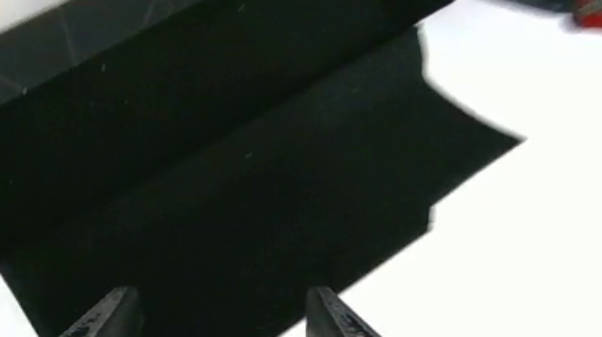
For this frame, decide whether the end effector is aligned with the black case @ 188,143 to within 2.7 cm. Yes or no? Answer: Yes.
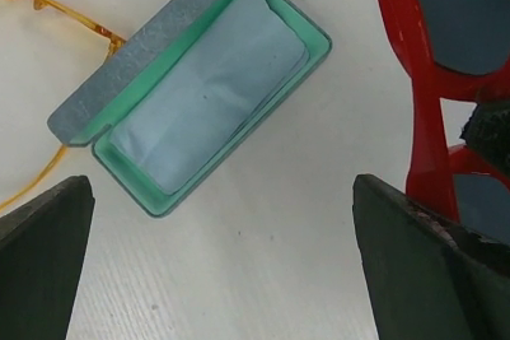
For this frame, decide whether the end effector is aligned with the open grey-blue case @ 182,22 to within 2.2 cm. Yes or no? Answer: No.
